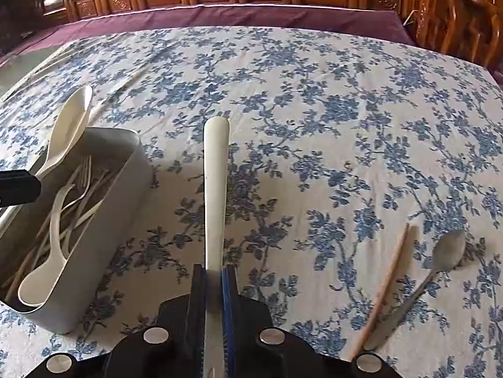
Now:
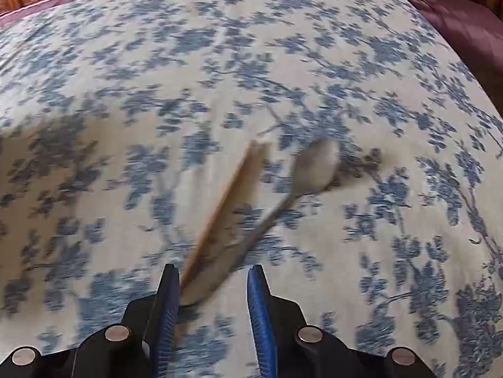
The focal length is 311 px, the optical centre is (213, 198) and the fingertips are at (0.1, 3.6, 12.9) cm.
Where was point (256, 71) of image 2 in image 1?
[399, 155]
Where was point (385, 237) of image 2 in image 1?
[485, 306]
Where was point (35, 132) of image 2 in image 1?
[200, 174]
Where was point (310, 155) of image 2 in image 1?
[451, 244]
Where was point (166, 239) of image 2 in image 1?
[352, 299]
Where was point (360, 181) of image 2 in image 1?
[473, 264]
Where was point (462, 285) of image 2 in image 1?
out of view
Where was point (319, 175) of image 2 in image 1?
[454, 259]
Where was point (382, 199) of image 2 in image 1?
[485, 278]
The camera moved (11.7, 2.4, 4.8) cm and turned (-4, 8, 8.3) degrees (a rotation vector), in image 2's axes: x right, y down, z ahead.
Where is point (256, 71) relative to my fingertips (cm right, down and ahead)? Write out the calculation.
Same point in image 1: (399, 155)
Lens distortion: too large to triangulate
Depth by eye ≈ 28.2 cm
Right of the camera ≈ 4.2 cm
Down from the camera ≈ -12.4 cm
Offset = (right, down, depth) − fingertips = (4.2, -12.4, 28.2) − (0.1, 3.6, 12.9) = (4.1, -16.0, 15.3) cm
Between the fingers? no
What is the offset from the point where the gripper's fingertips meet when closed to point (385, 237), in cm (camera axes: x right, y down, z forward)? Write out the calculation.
Same point in image 1: (485, 306)
Lens distortion: too large to triangulate
Depth by eye ≈ 17.4 cm
Right of the camera ≈ 10.9 cm
Down from the camera ≈ 2.5 cm
Offset = (right, down, depth) − fingertips = (10.9, 2.5, 17.4) − (0.1, 3.6, 12.9) = (10.8, -1.1, 4.5) cm
Between the fingers? no
